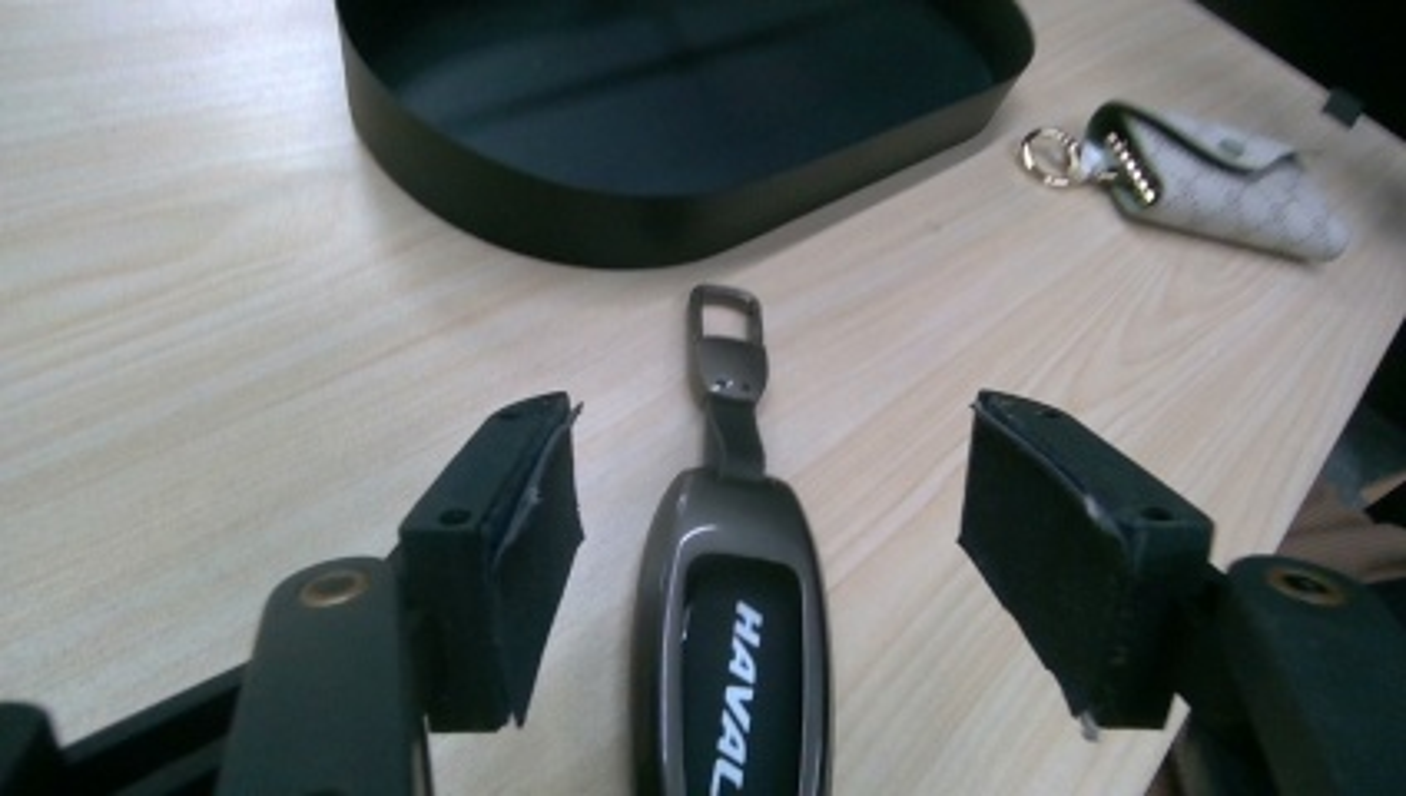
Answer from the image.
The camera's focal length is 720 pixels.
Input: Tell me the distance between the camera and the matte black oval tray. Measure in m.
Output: 0.245 metres.
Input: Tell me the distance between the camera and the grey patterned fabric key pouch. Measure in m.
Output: 0.296 metres.
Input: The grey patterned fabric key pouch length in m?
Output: 0.135 metres.
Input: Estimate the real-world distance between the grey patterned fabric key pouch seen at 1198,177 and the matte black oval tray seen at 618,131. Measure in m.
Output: 0.240 metres.
